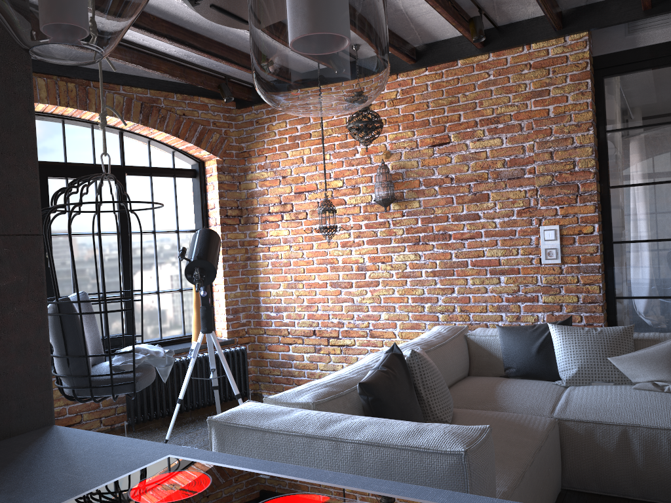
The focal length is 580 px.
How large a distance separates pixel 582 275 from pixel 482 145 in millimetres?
1130

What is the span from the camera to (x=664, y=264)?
12.4 ft

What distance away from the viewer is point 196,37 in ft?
12.5

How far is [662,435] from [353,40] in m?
2.63

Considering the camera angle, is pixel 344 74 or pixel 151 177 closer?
pixel 344 74

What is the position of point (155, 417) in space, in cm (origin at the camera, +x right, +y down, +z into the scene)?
(-137, 124, 444)

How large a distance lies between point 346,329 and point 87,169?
2437 millimetres

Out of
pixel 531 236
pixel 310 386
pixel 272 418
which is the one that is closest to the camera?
pixel 272 418

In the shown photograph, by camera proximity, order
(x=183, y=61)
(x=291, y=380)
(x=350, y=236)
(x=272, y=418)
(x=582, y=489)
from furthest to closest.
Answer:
(x=291, y=380) > (x=350, y=236) > (x=183, y=61) > (x=582, y=489) > (x=272, y=418)

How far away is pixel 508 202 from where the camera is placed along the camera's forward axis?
13.3 ft

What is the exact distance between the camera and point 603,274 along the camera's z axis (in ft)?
12.7

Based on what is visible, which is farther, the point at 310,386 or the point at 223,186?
the point at 223,186

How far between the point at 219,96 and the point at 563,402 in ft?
12.2

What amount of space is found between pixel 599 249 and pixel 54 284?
323 cm

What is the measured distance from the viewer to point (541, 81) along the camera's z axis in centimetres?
393

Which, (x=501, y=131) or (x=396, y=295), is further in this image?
(x=396, y=295)

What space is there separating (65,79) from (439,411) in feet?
11.7

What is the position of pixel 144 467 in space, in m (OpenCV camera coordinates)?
(-0.38, 0.43, 1.17)

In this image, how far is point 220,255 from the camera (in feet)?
16.9

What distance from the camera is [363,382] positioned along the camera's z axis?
245 cm

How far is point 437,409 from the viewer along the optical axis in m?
2.73

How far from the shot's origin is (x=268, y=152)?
5.10 meters

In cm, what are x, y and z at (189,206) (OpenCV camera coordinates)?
(-1046, -349, 4169)
